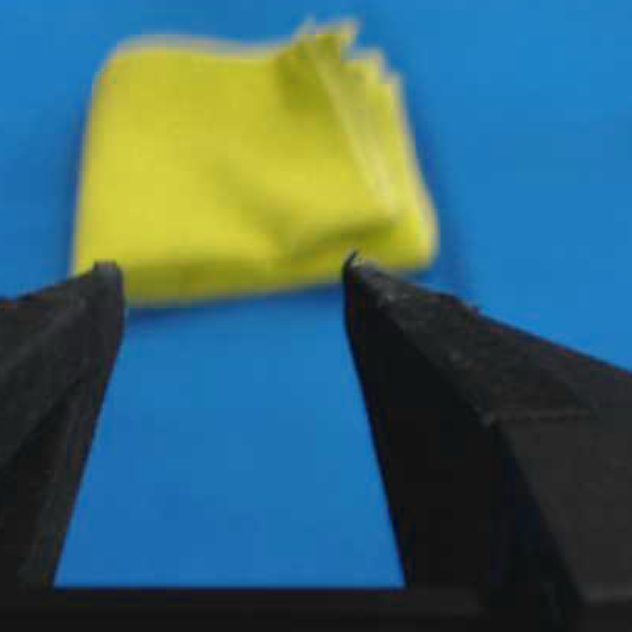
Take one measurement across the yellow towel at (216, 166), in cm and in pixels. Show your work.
Real span ≈ 15.2 cm
Opposite edges: (79, 178), (414, 151)
Span in the image = √((414 - 79)² + (178 - 151)²) = 336 px
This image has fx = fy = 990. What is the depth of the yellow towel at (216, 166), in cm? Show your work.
Depth = focal length · real span / span in the image = 990 · 15.2 / 336 = 44.8 cm
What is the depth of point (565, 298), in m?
0.396
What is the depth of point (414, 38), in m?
0.506
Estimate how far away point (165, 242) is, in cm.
42.5
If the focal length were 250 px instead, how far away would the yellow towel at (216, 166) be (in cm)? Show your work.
Depth = focal length · real span / span in the image = 250 · 15.2 / 336 = 11.3 cm
